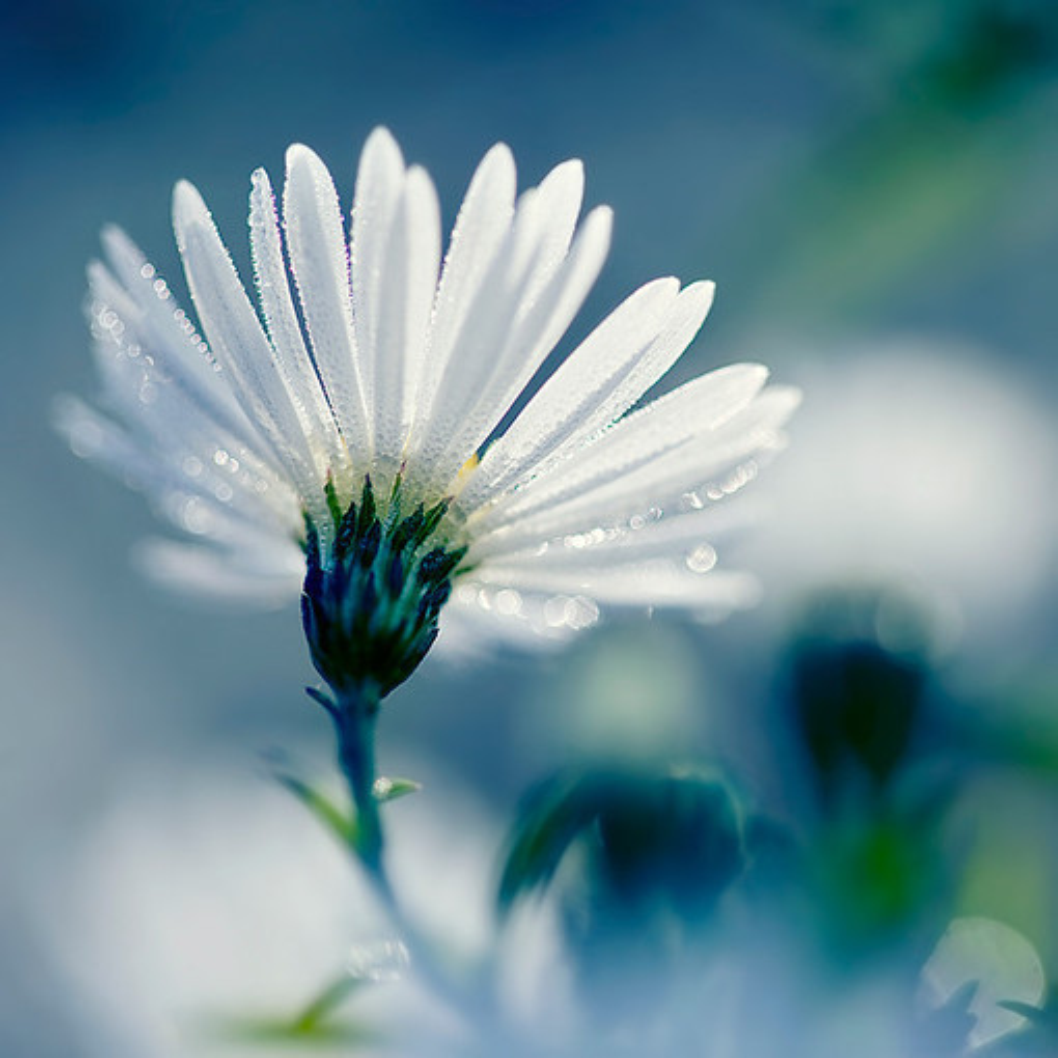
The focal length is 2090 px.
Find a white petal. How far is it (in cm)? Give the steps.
Location: (243, 343)
Edge pixels: (177, 185), (322, 521)
Size in pixels = √((322 - 177)² + (521 - 185)²) = 366 px
Actual size ≈ 1.4 cm
Distance from the camera = focal length · actual size / size in pixels = 2090 · 1.4 / 366 = 8.0 cm
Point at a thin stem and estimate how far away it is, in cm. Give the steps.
Location: (372, 837)
Edge pixels: (339, 695), (459, 1007)
Size in pixels = √((459 - 339)² + (1007 - 695)²) = 334 px
Actual size ≈ 1.2 cm
Distance from the camera = focal length · actual size / size in pixels = 2090 · 1.2 / 334 = 7.5 cm
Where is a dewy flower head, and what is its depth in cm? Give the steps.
Location: (415, 415)
Edge pixels: (98, 353), (752, 471)
Size in pixels = √((752 - 98)² + (471 - 353)²) = 665 px
Actual size ≈ 2.6 cm
Distance from the camera = focal length · actual size / size in pixels = 2090 · 2.6 / 665 = 8.2 cm
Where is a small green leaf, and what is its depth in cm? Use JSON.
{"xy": [322, 808], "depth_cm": 8.1}
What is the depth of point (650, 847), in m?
0.085
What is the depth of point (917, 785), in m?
0.091
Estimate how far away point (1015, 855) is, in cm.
9.7
